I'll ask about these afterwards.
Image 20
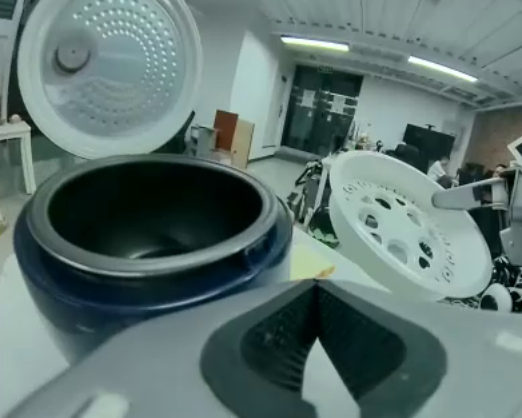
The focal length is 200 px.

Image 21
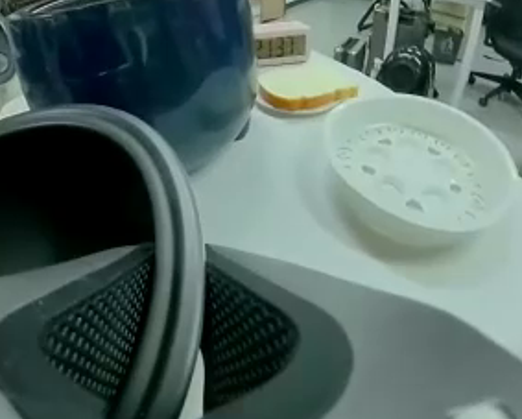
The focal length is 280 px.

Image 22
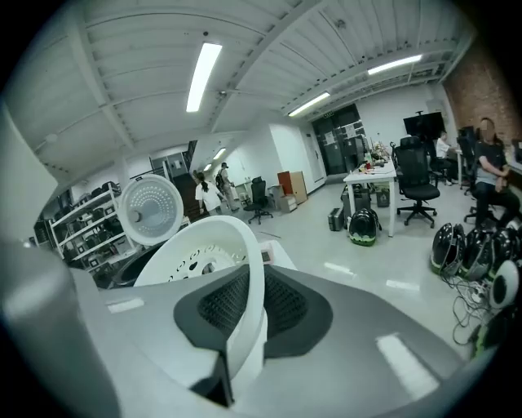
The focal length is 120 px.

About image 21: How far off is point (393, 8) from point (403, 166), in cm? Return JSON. {"value_cm": 168}
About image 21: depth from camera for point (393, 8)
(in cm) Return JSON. {"value_cm": 140}
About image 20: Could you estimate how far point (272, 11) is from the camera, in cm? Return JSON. {"value_cm": 243}
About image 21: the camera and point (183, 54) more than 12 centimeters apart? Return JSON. {"value": true}
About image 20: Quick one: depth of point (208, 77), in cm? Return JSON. {"value_cm": 302}
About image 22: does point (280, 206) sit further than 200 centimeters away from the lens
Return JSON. {"value": true}
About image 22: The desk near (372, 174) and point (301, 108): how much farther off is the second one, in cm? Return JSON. {"value_cm": 136}
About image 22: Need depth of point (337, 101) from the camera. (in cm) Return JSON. {"value_cm": 274}
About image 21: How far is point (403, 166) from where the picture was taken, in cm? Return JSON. {"value_cm": 33}
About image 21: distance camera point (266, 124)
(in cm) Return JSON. {"value_cm": 38}
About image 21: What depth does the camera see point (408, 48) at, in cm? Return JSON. {"value_cm": 143}
